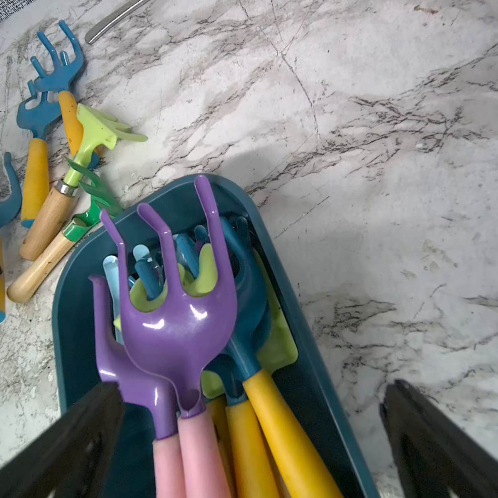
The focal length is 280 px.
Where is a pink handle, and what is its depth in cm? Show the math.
Pixel: (205, 478)
Edge pixels: (182, 462), (219, 453)
Apparent size = sqrt((219 - 182)^2 + (462 - 453)^2) = 38 px
Actual size: about 1.9 cm
Distance = focal length * actual size / apparent size = 280 * 1.9 / 38 = 14.0 cm
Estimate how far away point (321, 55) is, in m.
0.250
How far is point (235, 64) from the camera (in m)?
0.283
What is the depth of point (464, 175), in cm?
19.1
